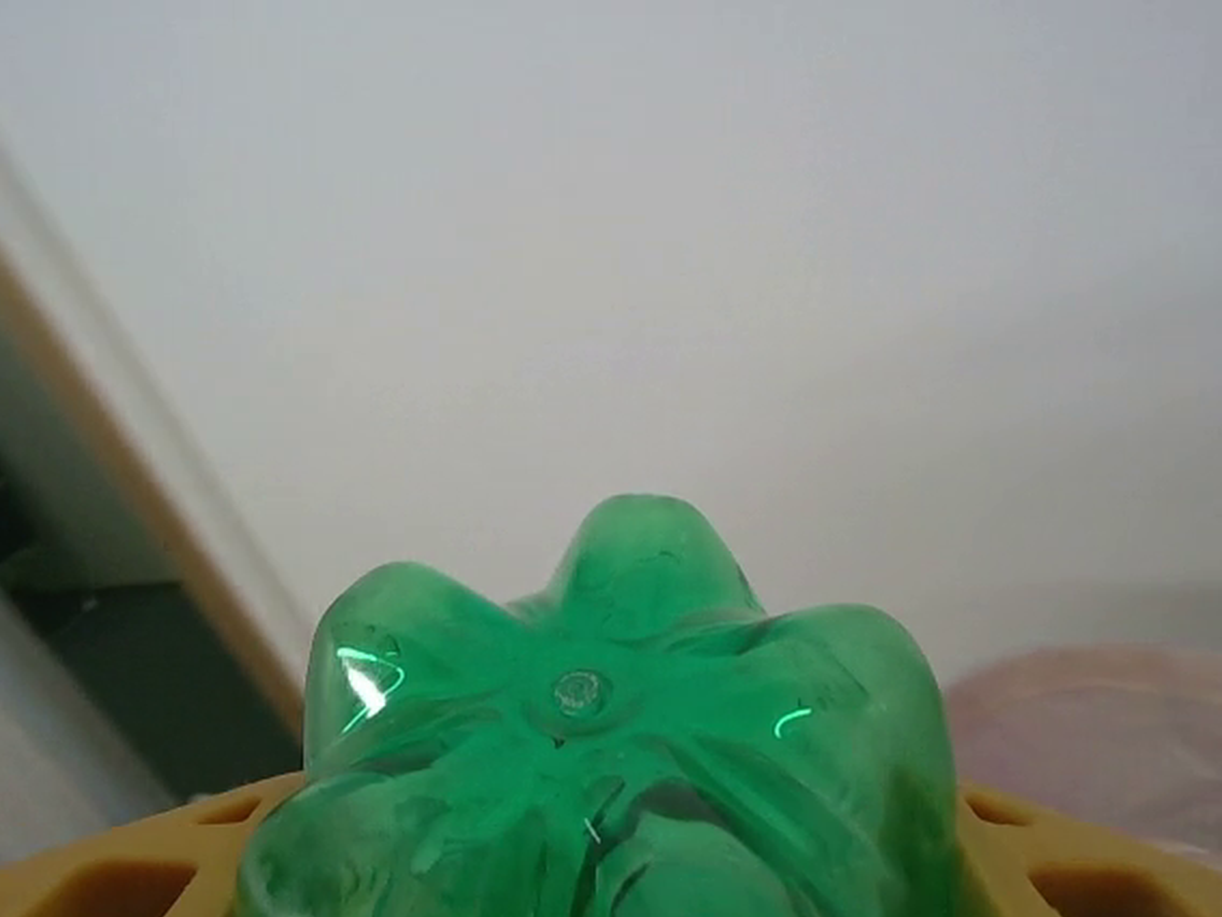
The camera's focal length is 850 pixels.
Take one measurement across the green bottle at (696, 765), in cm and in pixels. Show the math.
Real size ≈ 5.8 cm
Edge pixels: (306, 765), (951, 765)
Apparent size = 951 - 306 = 645 px
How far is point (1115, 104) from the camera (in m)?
0.374
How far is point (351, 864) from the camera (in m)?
0.062
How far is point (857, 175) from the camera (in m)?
0.426
